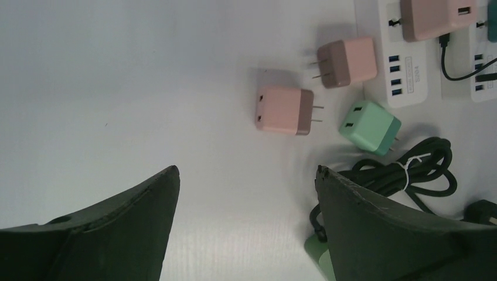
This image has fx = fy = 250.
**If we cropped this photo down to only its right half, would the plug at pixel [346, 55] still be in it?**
yes

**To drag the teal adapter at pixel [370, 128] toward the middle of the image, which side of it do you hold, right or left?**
left

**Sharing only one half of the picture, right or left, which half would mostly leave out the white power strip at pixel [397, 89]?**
left

